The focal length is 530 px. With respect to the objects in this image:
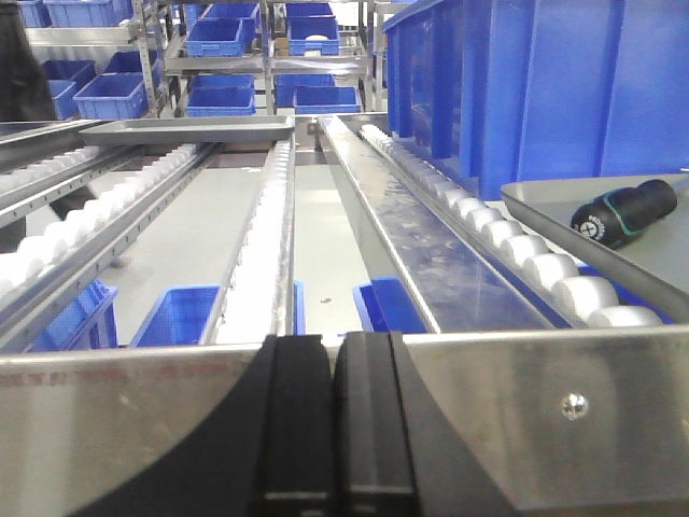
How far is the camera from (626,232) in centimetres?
28.6

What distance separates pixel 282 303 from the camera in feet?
0.836

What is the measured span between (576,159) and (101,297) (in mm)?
1024

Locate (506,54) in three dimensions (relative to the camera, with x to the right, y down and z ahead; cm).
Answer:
(12.6, -13.1, 38.9)

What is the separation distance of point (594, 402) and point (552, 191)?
11.09 inches

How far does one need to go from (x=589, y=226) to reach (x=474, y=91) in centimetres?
17.7

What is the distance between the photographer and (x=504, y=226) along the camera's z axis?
348 millimetres

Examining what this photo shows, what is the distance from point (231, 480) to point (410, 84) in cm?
67.3

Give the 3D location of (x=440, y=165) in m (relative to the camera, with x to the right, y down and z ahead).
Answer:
(0.111, -0.071, 0.548)

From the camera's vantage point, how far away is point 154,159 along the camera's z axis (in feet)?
2.971

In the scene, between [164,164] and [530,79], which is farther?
[164,164]

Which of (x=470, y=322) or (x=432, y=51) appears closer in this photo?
(x=470, y=322)

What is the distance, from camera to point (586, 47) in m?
0.387

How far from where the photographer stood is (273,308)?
0.248m

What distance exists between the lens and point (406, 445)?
7.8 centimetres

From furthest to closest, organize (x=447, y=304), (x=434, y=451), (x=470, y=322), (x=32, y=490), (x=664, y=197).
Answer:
1. (x=664, y=197)
2. (x=447, y=304)
3. (x=470, y=322)
4. (x=32, y=490)
5. (x=434, y=451)

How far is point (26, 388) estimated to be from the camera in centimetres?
14.2

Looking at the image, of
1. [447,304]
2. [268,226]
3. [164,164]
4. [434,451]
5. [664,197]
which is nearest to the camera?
[434,451]

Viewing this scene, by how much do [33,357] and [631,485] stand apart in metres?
0.175

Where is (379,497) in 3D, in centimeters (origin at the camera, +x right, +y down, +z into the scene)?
(0.6, 3.3, 6.8)

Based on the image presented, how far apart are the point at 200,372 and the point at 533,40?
34.2cm

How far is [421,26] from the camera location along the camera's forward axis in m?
0.603

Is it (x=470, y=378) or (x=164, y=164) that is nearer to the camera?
(x=470, y=378)
